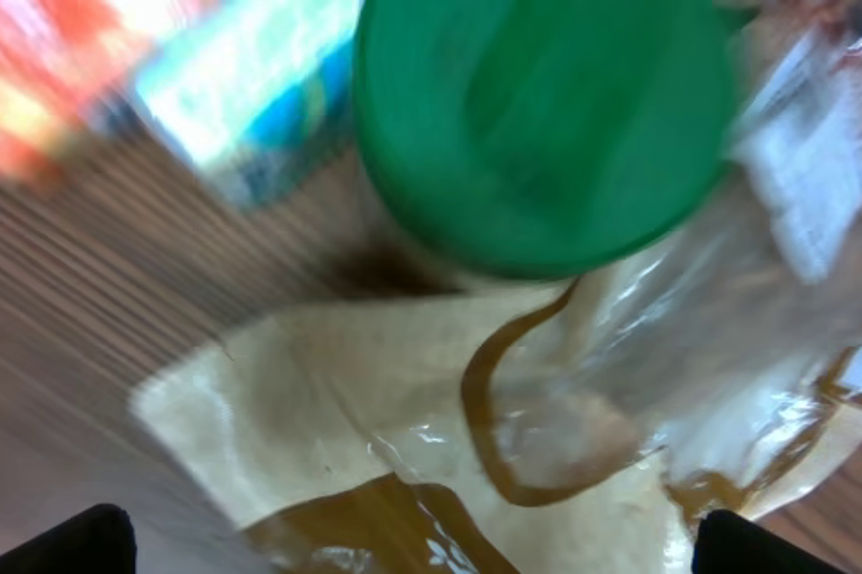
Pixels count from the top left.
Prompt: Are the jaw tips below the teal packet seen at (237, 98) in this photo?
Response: Yes.

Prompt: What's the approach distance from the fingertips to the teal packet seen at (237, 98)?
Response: Roughly 5.9cm.

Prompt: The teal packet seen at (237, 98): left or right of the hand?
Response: For the teal packet seen at (237, 98), it's left.

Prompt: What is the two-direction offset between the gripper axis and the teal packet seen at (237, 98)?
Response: You'd move 3.8cm left and 6.3cm up.

